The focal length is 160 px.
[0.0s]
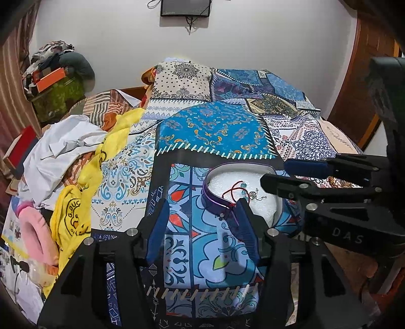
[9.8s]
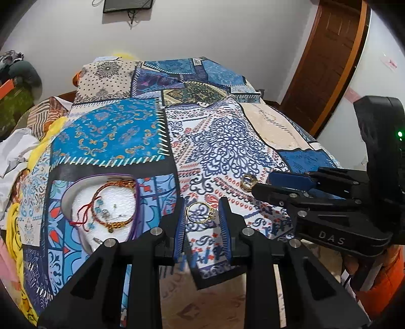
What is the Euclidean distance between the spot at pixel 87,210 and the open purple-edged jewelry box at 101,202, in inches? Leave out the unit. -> 0.8
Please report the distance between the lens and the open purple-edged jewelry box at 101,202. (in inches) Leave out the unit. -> 5.5
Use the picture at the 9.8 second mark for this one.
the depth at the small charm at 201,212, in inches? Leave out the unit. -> 5.7
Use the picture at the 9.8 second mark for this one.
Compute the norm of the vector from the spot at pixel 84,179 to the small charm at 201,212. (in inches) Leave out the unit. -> 5.6
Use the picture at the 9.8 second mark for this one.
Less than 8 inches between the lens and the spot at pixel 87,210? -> Yes
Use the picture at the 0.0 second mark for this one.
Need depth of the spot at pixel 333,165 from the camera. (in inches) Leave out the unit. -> 4.5
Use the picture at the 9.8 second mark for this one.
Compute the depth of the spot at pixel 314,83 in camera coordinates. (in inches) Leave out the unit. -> 53.0
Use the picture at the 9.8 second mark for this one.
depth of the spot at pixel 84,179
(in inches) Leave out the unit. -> 5.7
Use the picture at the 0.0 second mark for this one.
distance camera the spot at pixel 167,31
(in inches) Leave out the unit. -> 37.6
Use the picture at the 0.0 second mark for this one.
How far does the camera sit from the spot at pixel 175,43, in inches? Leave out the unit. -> 41.5
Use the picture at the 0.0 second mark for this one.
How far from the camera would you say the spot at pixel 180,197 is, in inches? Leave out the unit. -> 7.6
